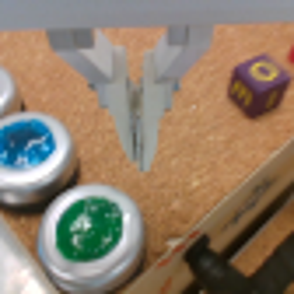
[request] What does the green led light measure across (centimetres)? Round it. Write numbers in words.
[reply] Four centimetres
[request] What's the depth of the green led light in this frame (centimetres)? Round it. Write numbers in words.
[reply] Twenty-three centimetres
